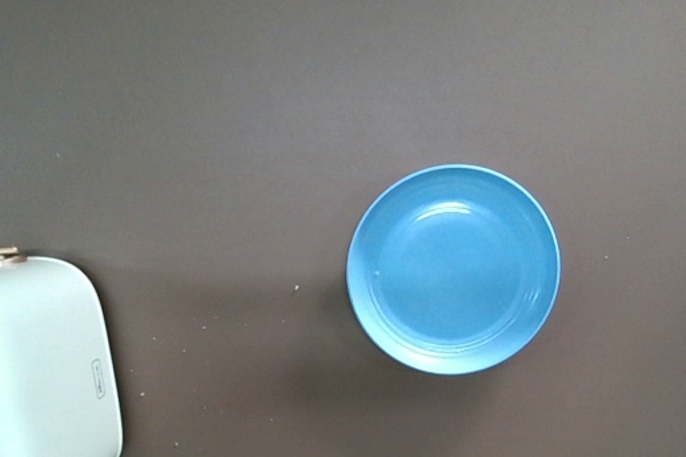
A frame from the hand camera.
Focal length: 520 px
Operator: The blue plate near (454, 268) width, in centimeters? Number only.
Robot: 19.8
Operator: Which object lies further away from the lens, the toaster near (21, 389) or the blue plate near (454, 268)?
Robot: blue plate
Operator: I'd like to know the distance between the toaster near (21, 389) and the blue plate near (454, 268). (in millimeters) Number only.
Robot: 378
